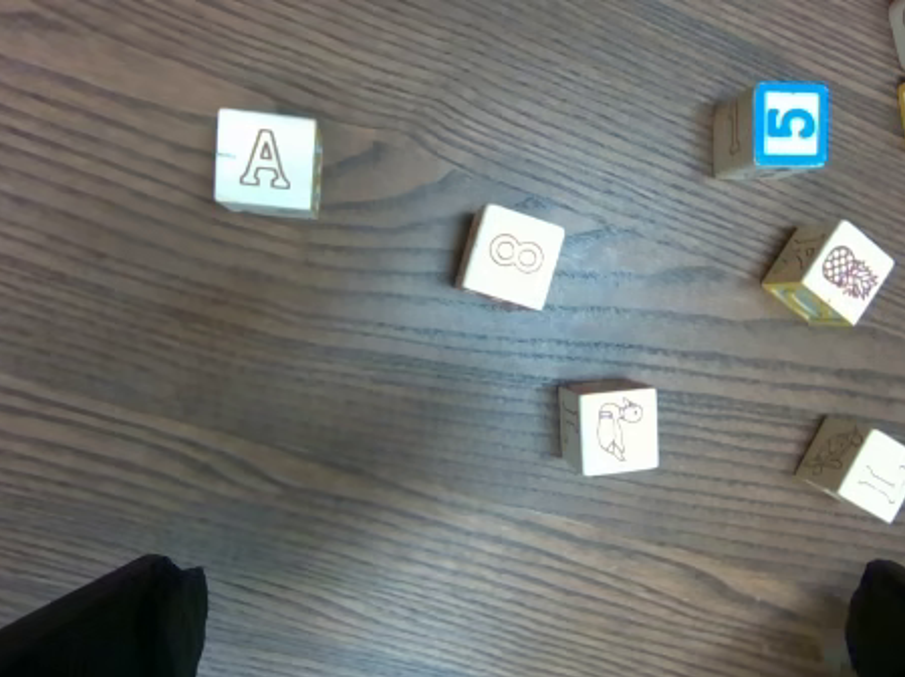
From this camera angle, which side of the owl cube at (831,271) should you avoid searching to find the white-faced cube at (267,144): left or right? Right.
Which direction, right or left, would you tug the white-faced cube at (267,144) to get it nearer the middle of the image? Right.
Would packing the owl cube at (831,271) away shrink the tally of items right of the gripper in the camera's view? Yes.
